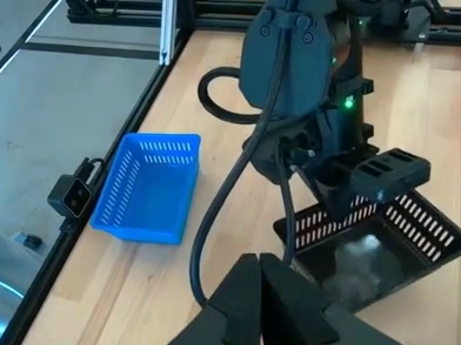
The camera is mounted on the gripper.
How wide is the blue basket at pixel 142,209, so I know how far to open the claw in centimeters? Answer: about 11.7 cm
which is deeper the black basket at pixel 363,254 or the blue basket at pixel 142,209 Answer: the blue basket
